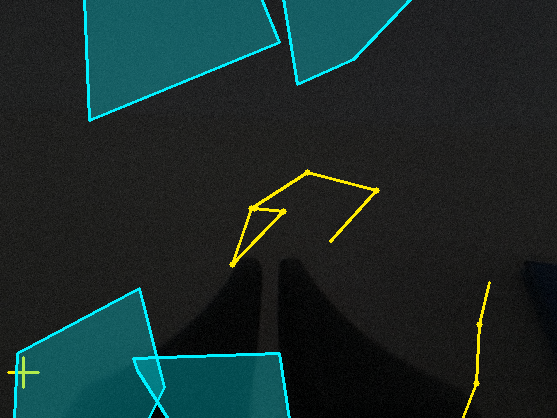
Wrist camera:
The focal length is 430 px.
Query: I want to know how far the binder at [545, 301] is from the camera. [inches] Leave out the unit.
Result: 13.7
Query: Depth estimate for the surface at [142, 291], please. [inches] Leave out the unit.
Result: 14.1
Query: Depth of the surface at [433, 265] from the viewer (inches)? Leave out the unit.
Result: 15.5
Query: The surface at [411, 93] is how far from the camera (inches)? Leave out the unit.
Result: 24.2
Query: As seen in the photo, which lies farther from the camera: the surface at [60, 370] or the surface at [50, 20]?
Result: surface at [50, 20]
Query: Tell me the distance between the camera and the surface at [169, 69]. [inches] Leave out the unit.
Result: 23.7
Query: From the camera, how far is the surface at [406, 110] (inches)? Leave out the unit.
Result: 24.8
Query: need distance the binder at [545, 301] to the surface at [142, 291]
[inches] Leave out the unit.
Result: 12.9
